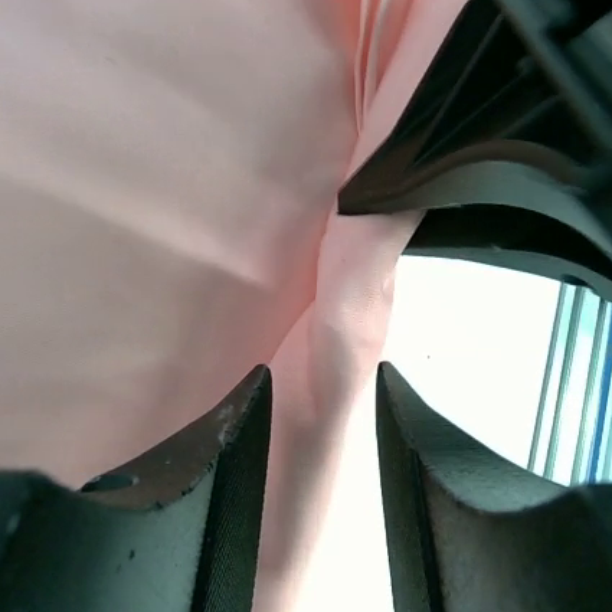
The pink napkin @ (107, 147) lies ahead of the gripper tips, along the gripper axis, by 5 centimetres.
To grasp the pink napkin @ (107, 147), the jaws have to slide left.
